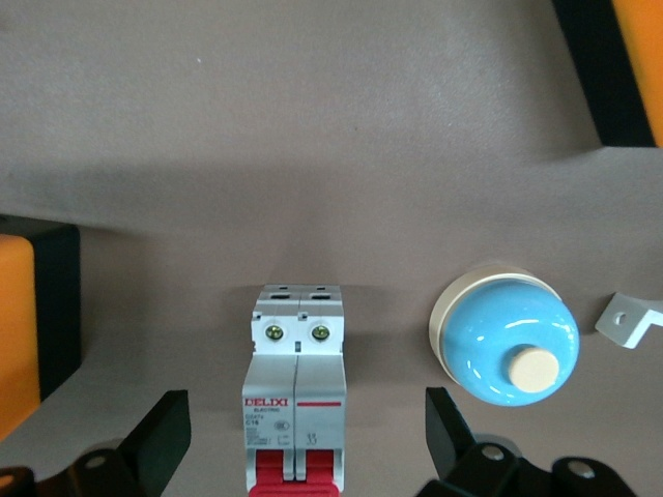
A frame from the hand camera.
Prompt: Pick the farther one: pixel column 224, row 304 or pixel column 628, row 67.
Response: pixel column 224, row 304

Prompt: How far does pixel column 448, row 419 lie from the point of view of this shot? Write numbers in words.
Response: one hundred twenty-four millimetres

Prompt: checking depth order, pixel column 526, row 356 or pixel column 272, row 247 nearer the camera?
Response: pixel column 526, row 356

